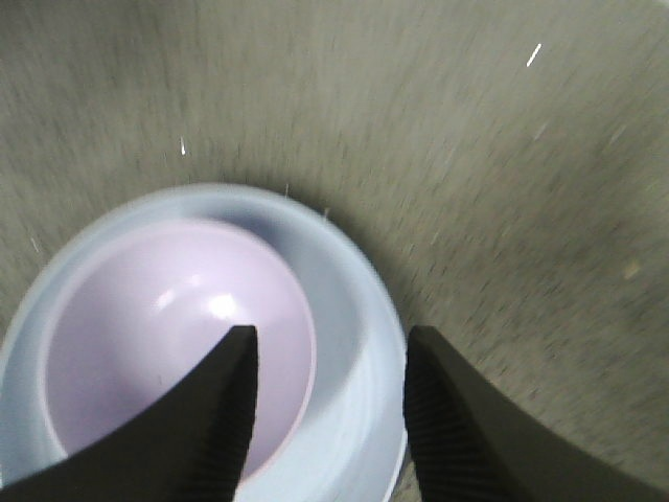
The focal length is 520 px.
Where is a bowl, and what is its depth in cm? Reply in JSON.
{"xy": [142, 309], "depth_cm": 30.6}
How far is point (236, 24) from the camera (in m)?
0.38
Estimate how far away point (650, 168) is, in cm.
35.6
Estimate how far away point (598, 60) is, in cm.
38.0
